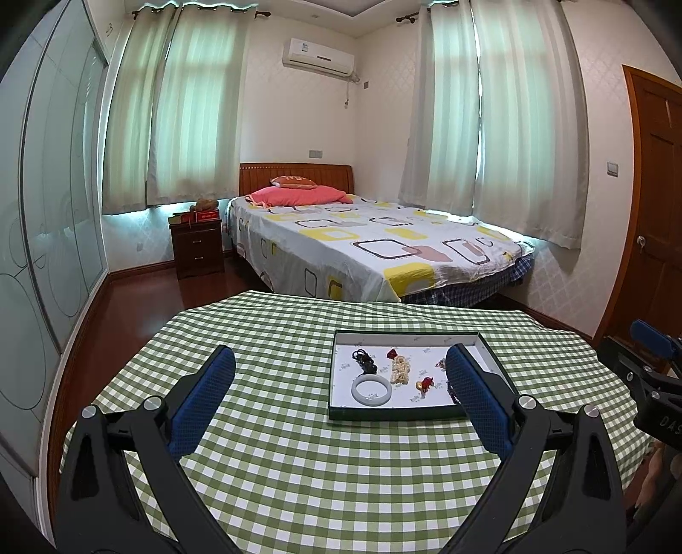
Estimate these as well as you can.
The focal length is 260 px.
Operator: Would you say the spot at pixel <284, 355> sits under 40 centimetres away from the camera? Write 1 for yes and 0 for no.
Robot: 0
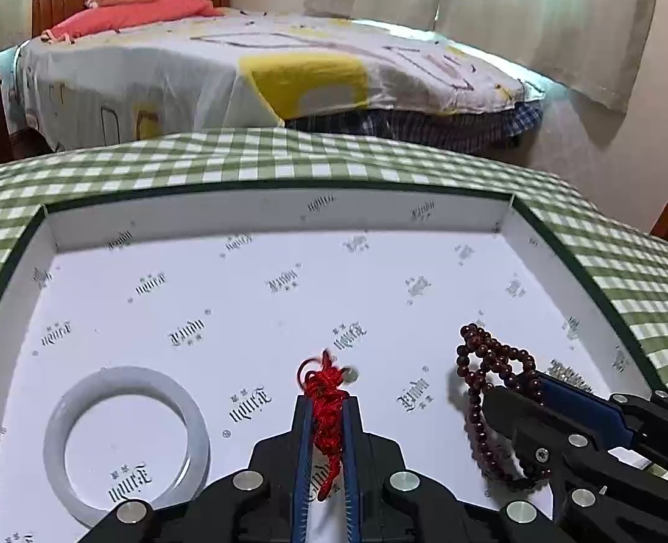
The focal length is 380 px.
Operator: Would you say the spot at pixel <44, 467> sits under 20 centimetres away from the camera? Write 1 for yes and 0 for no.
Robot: 1
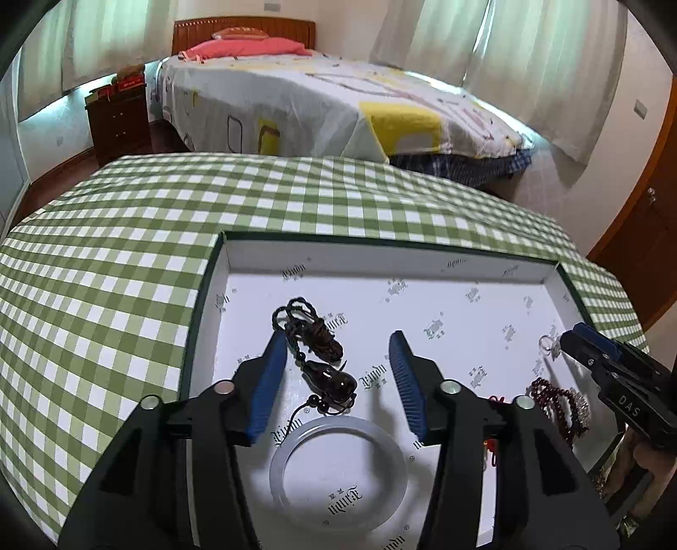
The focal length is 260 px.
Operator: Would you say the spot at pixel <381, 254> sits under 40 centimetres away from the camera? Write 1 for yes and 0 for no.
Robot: 1
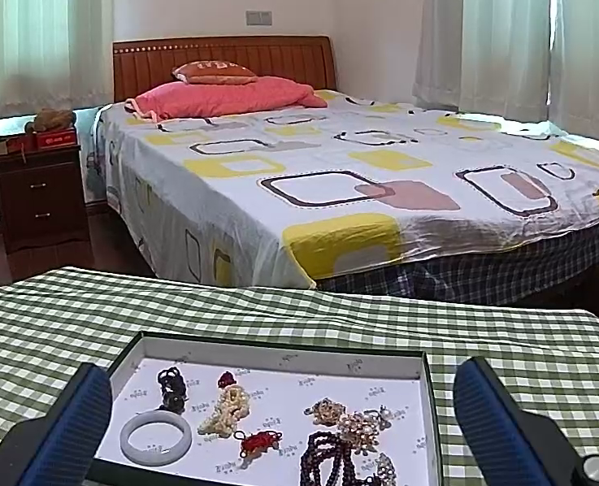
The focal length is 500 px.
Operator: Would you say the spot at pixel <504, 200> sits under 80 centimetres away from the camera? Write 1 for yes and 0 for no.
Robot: 0
